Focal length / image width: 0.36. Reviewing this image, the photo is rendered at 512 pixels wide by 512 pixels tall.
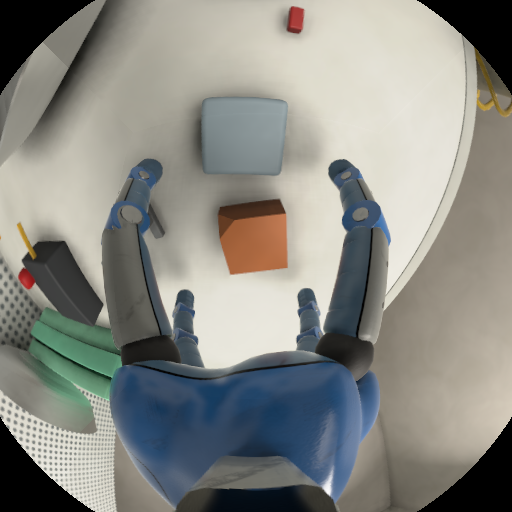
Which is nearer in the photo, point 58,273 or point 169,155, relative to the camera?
point 169,155

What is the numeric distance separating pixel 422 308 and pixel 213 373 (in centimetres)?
177.0

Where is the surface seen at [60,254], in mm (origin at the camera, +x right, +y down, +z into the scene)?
(-254, -2, 138)

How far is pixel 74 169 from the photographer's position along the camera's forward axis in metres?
0.100

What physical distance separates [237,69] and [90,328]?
1.694ft

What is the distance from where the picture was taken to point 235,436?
19 millimetres

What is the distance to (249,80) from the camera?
3.26 inches

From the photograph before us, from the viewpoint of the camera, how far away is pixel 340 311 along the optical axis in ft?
0.154

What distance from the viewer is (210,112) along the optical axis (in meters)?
0.077

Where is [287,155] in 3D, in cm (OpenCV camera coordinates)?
(2.4, -7.5, 12.1)

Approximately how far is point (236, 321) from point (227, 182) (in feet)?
0.664

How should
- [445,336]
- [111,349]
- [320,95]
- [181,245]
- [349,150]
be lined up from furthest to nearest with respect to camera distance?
[445,336]
[111,349]
[181,245]
[349,150]
[320,95]

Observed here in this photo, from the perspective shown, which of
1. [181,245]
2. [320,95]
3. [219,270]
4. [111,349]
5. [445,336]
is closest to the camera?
[320,95]

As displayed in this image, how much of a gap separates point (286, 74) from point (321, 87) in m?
0.027

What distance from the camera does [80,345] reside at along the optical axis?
0.226 metres

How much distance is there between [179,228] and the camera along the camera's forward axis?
0.156 m

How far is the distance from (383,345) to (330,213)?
6.726 feet

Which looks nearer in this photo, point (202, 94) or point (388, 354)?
point (202, 94)

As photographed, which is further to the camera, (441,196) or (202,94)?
(441,196)

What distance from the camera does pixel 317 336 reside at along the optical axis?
121 mm

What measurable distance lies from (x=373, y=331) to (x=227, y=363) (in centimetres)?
45.3

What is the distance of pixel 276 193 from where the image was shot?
0.462 feet

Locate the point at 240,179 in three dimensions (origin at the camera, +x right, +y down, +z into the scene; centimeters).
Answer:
(-1.2, -5.9, 13.2)
